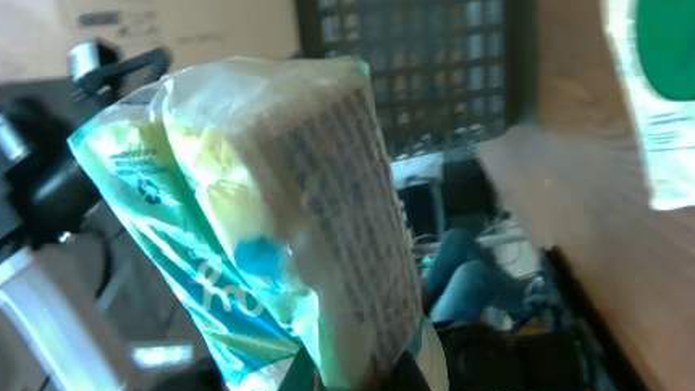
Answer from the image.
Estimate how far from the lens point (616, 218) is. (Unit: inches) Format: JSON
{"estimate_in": 17.3}
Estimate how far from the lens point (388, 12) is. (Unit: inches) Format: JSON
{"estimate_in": 22.1}
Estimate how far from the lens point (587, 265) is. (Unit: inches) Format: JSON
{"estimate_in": 19.9}
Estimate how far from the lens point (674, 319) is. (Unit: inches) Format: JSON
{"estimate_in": 14.4}
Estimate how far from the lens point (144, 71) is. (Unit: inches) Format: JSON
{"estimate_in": 18.1}
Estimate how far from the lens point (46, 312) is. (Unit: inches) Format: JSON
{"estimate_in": 18.0}
